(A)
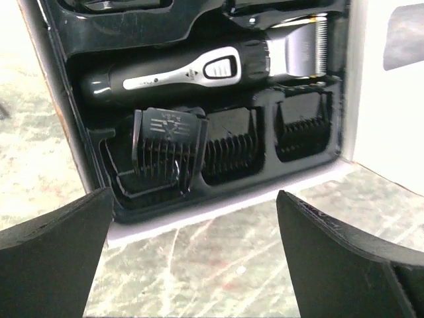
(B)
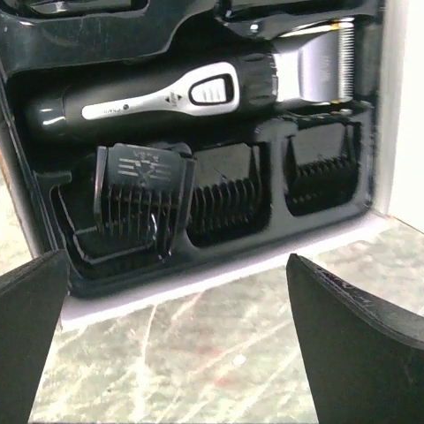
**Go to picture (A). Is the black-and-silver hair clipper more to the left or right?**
right

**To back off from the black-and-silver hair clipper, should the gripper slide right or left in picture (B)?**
left

